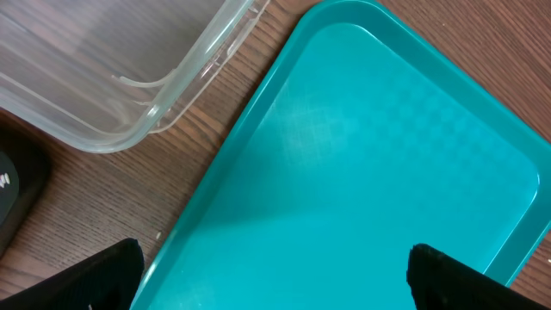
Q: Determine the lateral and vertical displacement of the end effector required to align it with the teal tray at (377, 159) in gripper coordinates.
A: right: 8.6 cm, down: 3.5 cm
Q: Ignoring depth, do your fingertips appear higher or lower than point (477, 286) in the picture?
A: higher
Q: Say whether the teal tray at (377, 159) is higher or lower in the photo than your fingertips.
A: higher
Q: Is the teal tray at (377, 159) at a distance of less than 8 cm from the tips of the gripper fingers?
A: no
